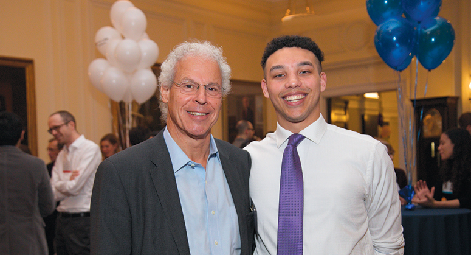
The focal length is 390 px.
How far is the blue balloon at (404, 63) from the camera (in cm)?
380.7
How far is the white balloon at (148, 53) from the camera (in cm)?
473.4
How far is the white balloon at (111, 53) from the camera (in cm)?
459.8
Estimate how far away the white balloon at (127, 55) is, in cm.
445.7
